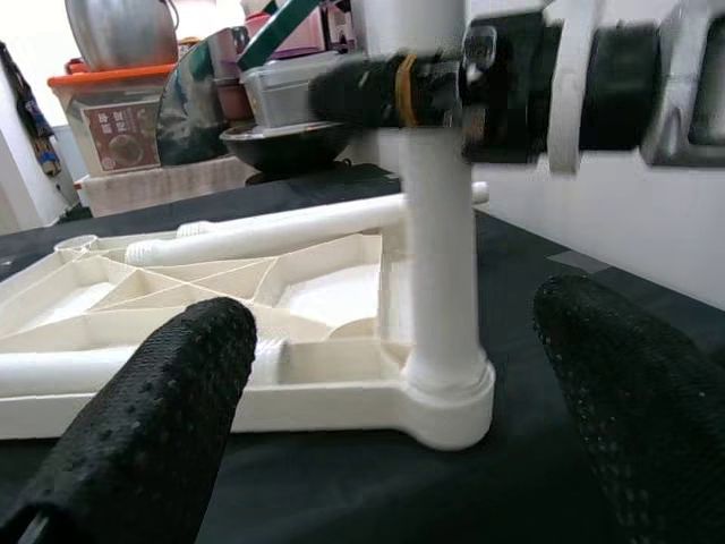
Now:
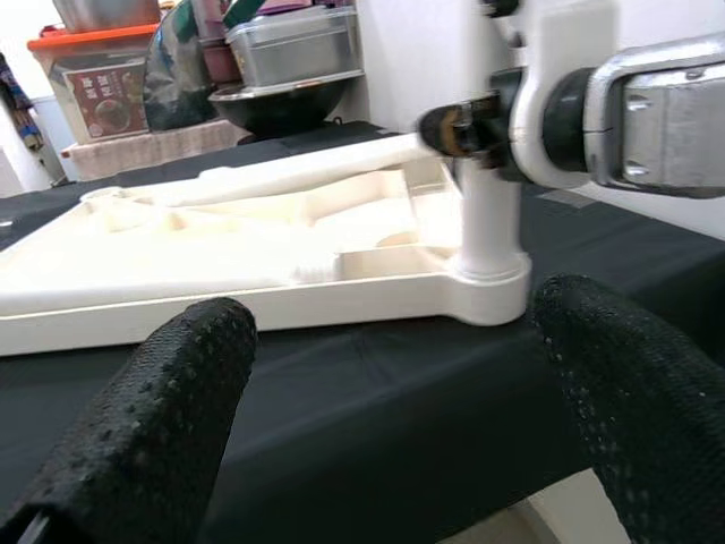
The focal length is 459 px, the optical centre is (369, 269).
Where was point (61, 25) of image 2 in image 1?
[84, 61]
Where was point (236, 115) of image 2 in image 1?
[245, 154]
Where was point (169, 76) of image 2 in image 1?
[182, 113]
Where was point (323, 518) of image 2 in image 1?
out of view
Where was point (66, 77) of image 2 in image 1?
[83, 113]
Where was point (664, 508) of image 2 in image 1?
on the gripper
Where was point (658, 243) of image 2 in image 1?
[676, 318]
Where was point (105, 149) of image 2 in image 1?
[117, 182]
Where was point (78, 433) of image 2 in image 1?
on the gripper
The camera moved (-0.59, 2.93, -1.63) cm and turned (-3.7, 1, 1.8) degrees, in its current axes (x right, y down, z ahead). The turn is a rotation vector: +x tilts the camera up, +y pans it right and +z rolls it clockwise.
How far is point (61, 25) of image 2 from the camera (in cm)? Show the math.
Same point in image 1: (84, 61)
Lens distortion: small
With the camera's turn undone = (84, 61) rotated by (3.7, -1, -1.8) degrees = (56, 31)
Disparity in y = 31 - 25 = 6 px, too small to triangulate
Depth: about 117.1 cm
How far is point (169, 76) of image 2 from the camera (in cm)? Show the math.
Same point in image 1: (182, 113)
Lens distortion: small
With the camera's turn undone = (182, 113) rotated by (3.7, -1, -1.8) degrees = (162, 84)
Disparity in y = 84 - 76 = 8 px, too small to triangulate
Depth: about 114.1 cm
